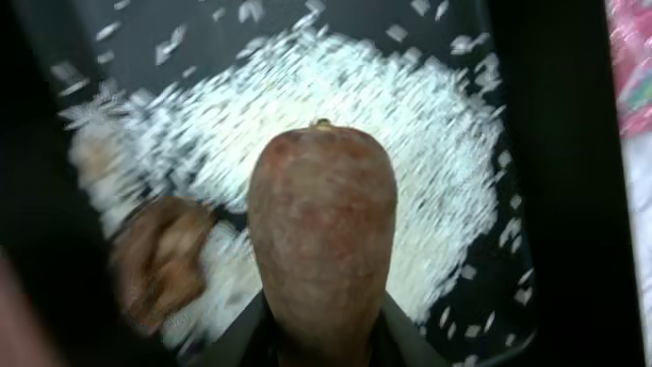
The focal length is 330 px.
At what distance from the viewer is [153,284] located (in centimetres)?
10.9

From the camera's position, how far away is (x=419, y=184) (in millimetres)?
144

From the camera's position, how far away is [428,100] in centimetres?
14.0

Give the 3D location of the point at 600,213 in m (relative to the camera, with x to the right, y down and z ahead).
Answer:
(0.105, 0.011, 0.126)

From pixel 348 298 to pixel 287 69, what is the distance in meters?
0.093

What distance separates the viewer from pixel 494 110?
0.147 metres

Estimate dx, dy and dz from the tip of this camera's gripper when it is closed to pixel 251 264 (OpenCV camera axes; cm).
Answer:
(-2.9, -0.1, 3.8)

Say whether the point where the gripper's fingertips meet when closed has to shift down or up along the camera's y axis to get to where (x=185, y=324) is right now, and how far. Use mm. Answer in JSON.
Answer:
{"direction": "down", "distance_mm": 23}

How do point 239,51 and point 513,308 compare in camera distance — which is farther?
point 513,308

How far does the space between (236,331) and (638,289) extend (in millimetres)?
148

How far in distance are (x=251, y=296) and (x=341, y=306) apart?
0.078 meters

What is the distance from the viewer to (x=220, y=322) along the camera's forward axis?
0.135 meters

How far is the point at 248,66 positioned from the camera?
125 mm

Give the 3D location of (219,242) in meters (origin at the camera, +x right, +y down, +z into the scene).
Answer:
(-0.042, 0.023, 0.130)

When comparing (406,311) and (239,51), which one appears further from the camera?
(406,311)

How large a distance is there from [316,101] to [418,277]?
0.296 ft

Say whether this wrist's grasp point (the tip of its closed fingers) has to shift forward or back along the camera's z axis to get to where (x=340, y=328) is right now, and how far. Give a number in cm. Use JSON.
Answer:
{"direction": "back", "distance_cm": 2.5}

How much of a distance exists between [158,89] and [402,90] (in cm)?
9.5

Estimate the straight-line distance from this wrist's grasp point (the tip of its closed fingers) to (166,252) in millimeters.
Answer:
57

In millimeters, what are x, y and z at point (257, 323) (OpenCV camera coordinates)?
(-14, 29, 69)

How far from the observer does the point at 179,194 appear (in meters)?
0.126

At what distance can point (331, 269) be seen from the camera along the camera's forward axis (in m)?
0.065

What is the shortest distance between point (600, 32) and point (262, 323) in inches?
5.32

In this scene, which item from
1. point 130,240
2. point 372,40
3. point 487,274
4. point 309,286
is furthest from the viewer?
point 487,274

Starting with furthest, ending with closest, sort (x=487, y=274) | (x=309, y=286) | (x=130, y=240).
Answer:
(x=487, y=274)
(x=130, y=240)
(x=309, y=286)

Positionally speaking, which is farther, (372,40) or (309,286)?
(372,40)

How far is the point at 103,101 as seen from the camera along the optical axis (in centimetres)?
11.8
